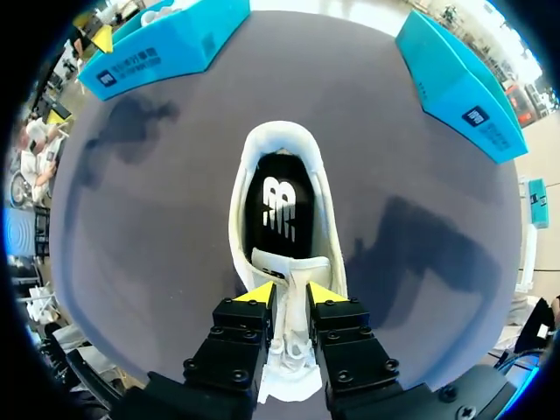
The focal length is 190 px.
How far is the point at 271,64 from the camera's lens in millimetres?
231

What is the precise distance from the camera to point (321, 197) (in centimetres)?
11.7

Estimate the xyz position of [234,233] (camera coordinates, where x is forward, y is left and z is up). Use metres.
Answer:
(0.124, 0.040, -0.013)

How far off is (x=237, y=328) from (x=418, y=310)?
27.6cm

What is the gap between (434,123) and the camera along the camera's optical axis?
242mm

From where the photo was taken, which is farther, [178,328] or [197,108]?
[197,108]

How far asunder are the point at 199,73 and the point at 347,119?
271 millimetres

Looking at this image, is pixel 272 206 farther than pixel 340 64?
No

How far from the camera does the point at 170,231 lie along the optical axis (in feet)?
0.650

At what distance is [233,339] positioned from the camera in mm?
61

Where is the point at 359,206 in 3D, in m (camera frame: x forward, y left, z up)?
(0.216, -0.082, 0.010)

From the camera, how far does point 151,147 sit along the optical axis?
206 mm

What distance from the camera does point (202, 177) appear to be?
20.7 cm

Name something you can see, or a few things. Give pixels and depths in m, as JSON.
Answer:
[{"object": "insole", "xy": [279, 210], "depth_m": 0.165}]

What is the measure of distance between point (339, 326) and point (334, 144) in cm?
21.0

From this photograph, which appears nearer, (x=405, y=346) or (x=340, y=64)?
(x=405, y=346)

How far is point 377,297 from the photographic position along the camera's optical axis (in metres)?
0.206

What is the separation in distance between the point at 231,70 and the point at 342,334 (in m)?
0.358
